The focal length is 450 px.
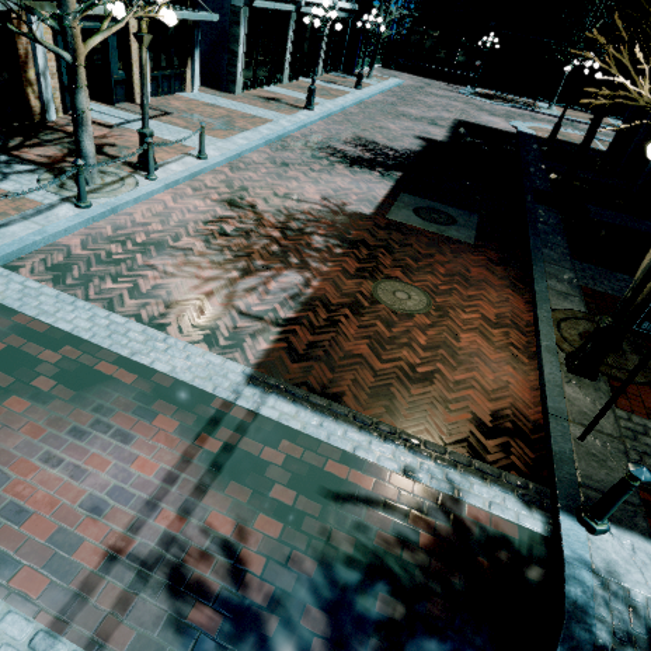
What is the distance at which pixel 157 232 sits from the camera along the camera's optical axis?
25.9 feet

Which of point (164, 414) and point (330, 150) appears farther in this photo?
point (330, 150)

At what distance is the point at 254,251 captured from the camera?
800 cm

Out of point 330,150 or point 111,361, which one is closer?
point 111,361

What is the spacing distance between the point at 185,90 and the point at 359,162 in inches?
313

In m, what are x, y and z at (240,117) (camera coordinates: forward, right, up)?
(15.26, -2.97, 7.22)

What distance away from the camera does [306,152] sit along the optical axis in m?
13.7

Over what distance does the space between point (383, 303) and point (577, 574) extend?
4.35m

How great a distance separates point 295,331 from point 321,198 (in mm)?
5424

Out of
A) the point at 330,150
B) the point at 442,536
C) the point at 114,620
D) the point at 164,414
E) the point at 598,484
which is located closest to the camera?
the point at 114,620

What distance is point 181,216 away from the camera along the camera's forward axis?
857cm

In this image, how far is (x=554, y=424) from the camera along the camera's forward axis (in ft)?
18.6

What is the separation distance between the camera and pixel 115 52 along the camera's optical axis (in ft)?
42.7

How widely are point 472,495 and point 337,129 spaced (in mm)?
15162

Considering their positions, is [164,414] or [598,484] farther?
[598,484]

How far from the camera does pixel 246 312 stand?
6493 millimetres

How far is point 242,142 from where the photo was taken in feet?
42.0

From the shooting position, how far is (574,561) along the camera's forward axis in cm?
422

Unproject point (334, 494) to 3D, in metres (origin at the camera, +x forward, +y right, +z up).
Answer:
(4.39, 0.07, -1.63)

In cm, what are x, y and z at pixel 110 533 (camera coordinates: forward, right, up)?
(364, -180, -172)

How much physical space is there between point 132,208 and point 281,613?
7.53 metres

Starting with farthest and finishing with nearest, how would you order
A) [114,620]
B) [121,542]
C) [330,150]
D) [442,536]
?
[330,150], [442,536], [121,542], [114,620]

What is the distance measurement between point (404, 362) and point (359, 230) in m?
4.21
